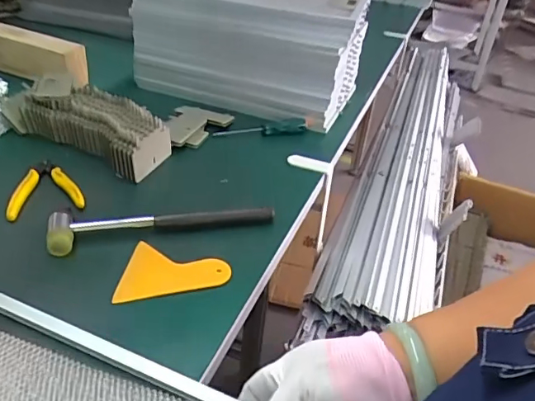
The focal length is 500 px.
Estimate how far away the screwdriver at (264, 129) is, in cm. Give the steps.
Edge pixels: (213, 132), (307, 126)
Real size across the line of sight ≈ 14.1 cm
Apparent size = sqrt((307 - 213)^2 + (132 - 126)^2) = 94 px
Distance from the camera = focal length * real size / apparent size = 500 * 14.1 / 94 = 75.0 cm
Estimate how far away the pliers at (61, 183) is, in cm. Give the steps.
Edge pixels: (5, 212), (85, 197)
Real size across the line of sight ≈ 9.5 cm
Apparent size = sqrt((85 - 5)^2 + (212 - 197)^2) = 81 px
Distance from the camera = focal length * real size / apparent size = 500 * 9.5 / 81 = 58.6 cm
